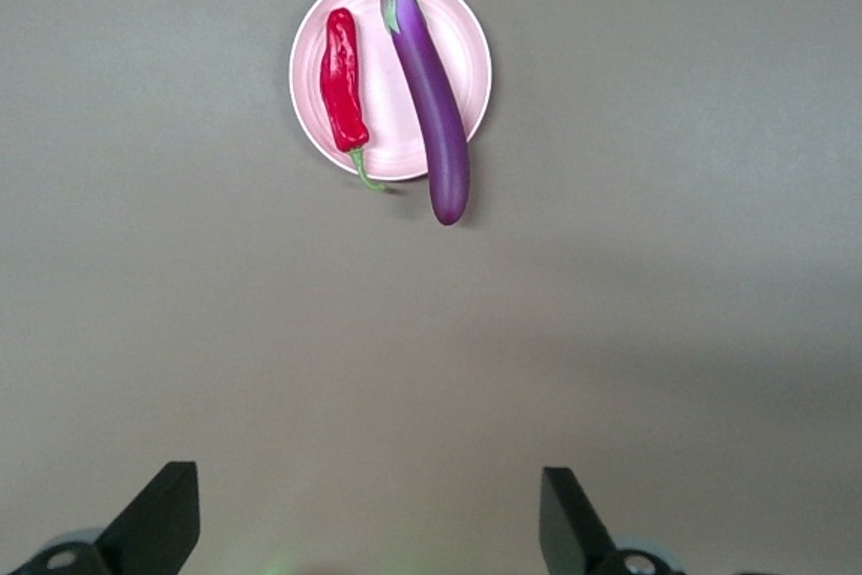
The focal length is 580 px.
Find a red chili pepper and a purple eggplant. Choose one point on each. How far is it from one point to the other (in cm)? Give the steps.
Red chili pepper: at (340, 57), depth ≈ 55.6 cm
Purple eggplant: at (437, 110), depth ≈ 52.9 cm
Gap in the image plane ≈ 10.9 cm
Depth gap = 55.6 − 52.9 = 2.7 cm
Distance = √(gap in the image plane² + depth gap²) = √(10.9² + 2.7²) = 11.2 cm
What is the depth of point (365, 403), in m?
0.668
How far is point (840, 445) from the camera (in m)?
0.648
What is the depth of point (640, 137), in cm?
59.0
